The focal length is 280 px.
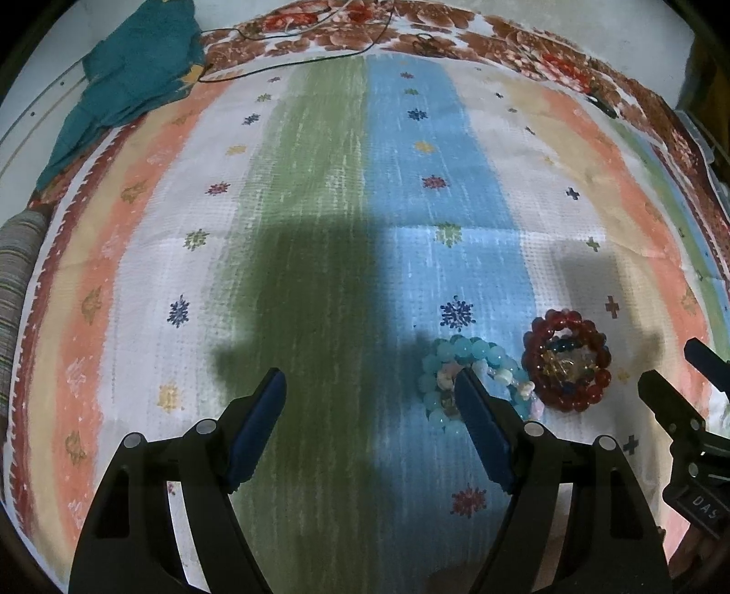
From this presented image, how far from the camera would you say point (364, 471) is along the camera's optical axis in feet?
0.425

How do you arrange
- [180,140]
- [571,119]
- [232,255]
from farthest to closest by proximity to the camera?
[571,119]
[180,140]
[232,255]

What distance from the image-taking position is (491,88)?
0.304 meters

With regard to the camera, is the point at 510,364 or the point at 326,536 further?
the point at 510,364

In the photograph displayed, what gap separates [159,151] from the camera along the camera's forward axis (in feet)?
0.789

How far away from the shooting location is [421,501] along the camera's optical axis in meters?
0.123

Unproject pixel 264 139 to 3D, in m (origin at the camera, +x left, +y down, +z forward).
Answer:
(0.106, -0.163, 0.234)

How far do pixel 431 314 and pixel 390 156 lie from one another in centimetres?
14.8

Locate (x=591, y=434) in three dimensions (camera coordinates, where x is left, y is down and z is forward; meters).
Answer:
(-0.152, 0.092, 0.131)

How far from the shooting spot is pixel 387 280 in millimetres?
176

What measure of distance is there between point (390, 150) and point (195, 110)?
308 millimetres

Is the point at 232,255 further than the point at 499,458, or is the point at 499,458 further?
the point at 232,255

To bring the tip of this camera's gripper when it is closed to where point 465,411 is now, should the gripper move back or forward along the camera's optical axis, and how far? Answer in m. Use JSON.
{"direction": "back", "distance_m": 0.032}

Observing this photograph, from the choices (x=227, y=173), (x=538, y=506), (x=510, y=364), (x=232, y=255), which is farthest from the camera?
(x=227, y=173)

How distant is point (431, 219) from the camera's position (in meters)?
0.195

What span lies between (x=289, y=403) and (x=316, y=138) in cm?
23.1

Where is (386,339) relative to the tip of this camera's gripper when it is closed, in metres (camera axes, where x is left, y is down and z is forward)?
(-0.010, -0.013, 0.031)

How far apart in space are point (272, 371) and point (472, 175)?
0.218m

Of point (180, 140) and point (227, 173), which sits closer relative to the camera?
point (227, 173)

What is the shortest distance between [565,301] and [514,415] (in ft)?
0.447

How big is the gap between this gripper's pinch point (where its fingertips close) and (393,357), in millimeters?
30

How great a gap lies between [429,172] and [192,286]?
0.676 ft

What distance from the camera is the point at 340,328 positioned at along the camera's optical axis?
16.3 centimetres

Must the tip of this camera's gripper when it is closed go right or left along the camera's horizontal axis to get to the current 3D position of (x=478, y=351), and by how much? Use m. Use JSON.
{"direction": "right", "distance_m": 0.065}

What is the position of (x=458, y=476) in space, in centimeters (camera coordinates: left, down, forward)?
(-5.0, 9.8, 13.0)

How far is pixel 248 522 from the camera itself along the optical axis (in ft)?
0.361

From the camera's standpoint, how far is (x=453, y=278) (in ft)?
0.581
